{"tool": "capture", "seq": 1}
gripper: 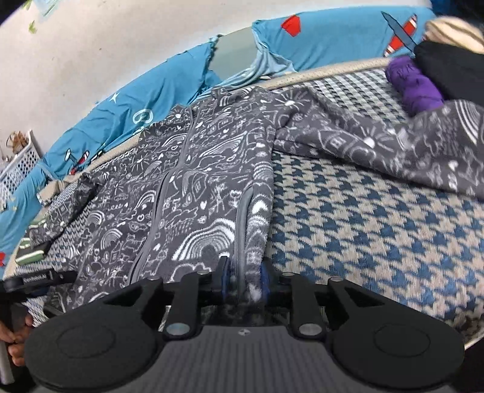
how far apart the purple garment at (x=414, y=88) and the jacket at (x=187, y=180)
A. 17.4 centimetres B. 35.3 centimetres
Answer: B
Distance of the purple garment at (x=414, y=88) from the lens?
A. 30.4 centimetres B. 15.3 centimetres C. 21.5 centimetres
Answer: C
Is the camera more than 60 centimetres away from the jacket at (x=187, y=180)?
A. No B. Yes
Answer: A
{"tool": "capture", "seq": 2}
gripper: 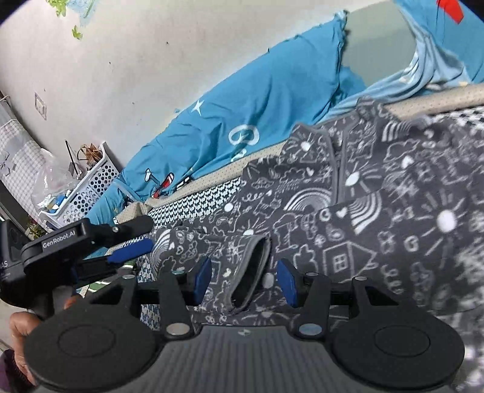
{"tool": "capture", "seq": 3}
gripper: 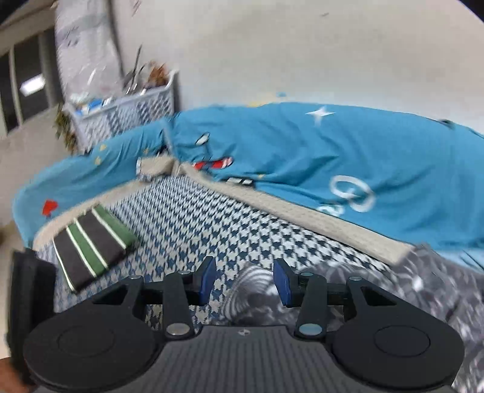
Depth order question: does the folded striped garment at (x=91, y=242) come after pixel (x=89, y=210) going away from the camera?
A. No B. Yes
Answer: A
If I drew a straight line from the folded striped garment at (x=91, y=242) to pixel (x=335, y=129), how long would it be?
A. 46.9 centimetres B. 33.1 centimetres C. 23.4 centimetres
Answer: A
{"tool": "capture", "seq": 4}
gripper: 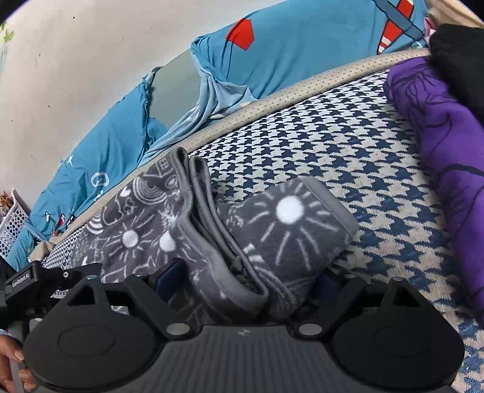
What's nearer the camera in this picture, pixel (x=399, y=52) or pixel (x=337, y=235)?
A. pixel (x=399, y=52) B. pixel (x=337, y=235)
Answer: B
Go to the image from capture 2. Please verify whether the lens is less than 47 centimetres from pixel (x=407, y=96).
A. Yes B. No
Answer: A
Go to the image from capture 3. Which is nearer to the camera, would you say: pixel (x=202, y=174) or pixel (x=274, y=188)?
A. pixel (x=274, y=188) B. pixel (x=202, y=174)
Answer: A
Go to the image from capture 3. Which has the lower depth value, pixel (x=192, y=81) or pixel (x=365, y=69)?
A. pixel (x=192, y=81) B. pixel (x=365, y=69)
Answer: B
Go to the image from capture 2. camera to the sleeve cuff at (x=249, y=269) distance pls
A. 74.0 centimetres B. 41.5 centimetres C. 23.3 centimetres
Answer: C
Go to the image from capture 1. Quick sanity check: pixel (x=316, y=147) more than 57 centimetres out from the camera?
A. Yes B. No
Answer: B
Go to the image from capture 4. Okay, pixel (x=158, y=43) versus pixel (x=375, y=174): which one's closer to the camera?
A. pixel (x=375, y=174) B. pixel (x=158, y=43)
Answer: A
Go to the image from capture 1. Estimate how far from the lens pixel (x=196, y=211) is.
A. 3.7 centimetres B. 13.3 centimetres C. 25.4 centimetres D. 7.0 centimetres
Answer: C
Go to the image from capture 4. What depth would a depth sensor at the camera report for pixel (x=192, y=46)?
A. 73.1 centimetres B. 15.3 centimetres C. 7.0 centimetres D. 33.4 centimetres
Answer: D
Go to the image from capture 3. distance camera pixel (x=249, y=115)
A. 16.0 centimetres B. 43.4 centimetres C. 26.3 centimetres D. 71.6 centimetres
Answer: B
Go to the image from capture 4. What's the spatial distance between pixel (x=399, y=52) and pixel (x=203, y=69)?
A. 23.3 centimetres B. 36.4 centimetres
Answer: B
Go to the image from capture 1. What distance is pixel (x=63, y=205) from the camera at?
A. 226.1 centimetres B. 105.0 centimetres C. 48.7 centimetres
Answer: C
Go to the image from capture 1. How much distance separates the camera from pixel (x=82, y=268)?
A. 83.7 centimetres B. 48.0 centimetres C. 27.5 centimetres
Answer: C
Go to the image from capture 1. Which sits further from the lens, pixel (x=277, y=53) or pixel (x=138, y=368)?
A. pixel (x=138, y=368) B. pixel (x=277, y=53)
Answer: B
